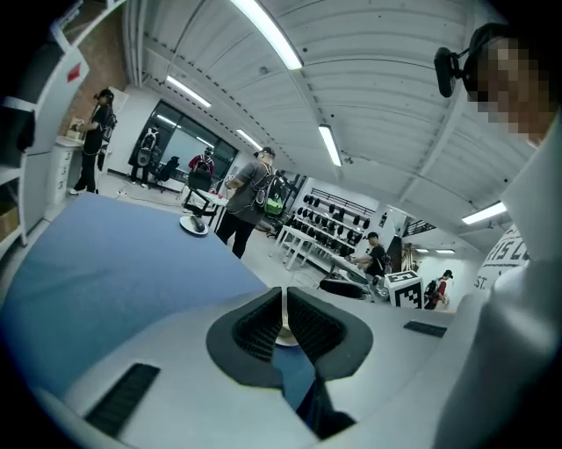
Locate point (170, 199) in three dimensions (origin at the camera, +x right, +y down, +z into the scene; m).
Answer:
(-2.950, -0.629, 2.892)

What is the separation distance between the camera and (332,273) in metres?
2.308

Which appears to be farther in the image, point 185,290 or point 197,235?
point 197,235

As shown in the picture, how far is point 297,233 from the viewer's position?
2.613 m

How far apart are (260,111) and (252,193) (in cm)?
258.8

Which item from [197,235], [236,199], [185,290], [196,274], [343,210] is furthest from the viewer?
[343,210]

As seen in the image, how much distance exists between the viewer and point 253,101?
2200 millimetres

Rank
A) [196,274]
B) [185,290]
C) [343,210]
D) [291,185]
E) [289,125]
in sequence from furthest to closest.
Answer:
[291,185], [343,210], [289,125], [196,274], [185,290]

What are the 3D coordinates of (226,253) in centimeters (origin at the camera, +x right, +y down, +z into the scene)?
(-21.9, 11.8, 49.2)

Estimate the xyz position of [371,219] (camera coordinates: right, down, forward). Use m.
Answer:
(2.555, -0.096, 3.330)

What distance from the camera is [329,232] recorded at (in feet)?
11.390

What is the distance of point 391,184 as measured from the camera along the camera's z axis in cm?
269.4

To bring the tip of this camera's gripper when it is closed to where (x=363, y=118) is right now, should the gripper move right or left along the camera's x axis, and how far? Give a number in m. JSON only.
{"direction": "right", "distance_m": 1.263}

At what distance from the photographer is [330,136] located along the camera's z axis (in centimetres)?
189.9

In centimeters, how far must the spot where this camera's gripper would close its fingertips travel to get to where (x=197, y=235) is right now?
52.2

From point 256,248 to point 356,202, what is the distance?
3.762 m

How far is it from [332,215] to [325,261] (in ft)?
4.265

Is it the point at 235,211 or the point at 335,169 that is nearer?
the point at 235,211

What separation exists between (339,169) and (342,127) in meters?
1.605

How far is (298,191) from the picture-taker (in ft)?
16.580

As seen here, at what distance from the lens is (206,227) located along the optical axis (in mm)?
565

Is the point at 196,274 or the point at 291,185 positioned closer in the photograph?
the point at 196,274

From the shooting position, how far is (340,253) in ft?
10.458

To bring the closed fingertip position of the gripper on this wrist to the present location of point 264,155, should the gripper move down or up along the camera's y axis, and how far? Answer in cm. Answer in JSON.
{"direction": "up", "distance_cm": 82.7}

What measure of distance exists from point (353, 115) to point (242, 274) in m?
2.531

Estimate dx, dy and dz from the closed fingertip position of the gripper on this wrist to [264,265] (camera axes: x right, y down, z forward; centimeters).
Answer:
(-31.7, 72.0, 222.8)

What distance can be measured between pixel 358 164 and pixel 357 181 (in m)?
0.988
